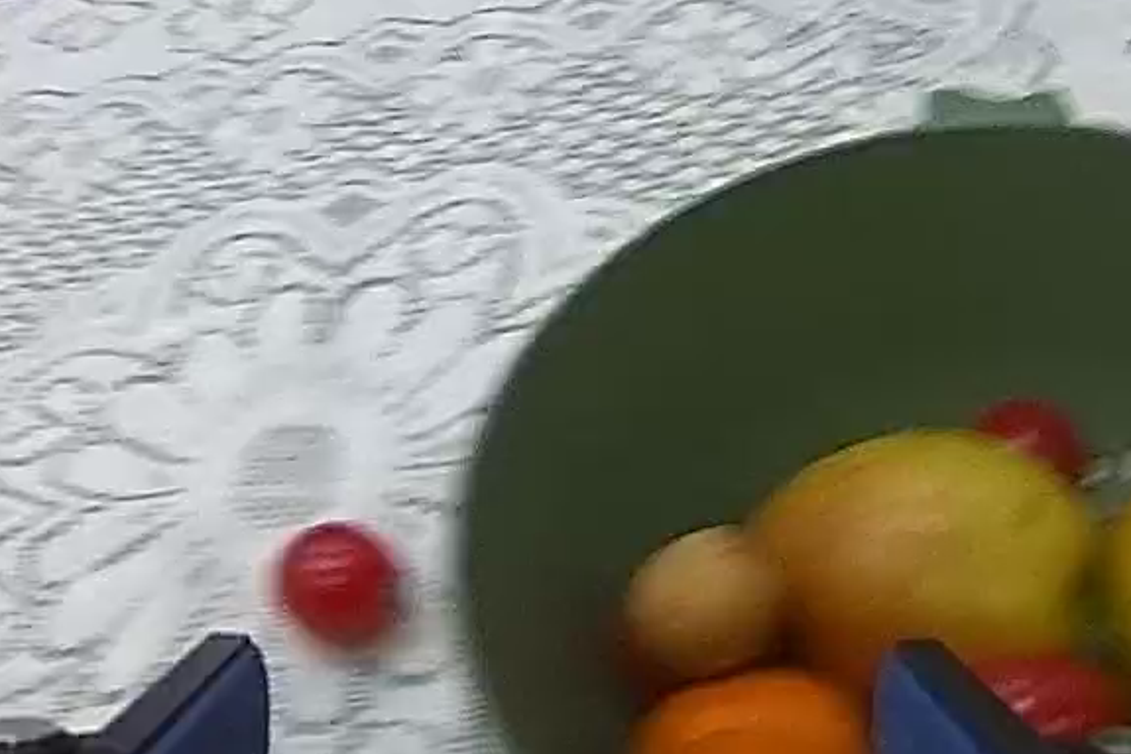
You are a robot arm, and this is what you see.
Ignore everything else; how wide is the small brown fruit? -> 29 millimeters.
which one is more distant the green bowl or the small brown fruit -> The green bowl.
